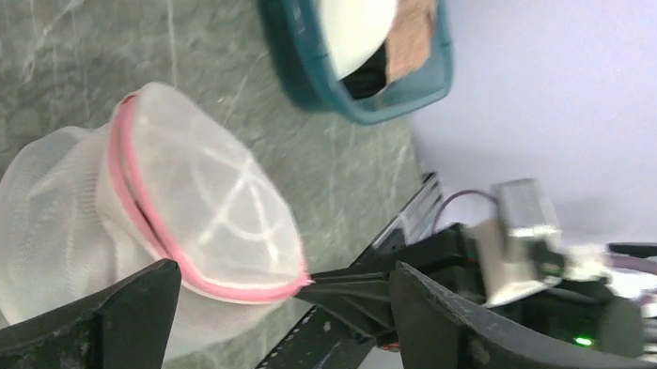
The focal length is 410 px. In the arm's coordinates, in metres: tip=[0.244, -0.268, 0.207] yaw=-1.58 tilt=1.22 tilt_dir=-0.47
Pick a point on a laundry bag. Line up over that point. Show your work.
Laundry bag: at (138, 192)
Where the gripper would land: (66, 264)
Gap right in the picture ≈ -0.016 m (measured parallel to the ground, though from here the point appears right of the landing spot)
Gap up in the picture ≈ 0.034 m
Picture right, in the arm's axes = (cos(yaw), sin(yaw)) = (cos(-1.58), sin(-1.58)) = (-0.009, -1.000)
Picture up, in the arm's axes = (-sin(yaw), cos(yaw)) = (1.000, -0.009)
Move = gap right × picture right + gap up × picture up = -0.016 × (-0.009, -1.000) + 0.034 × (1.000, -0.009) = (0.034, 0.016) m
Target = tip + move = (0.244, -0.268) + (0.034, 0.016) = (0.278, -0.252) m
Distance to move = √(0.034² + 0.016²) = 0.038 m
Lined up before the move (within 0.02 m)? 0.038 ≥ 0.02, so no
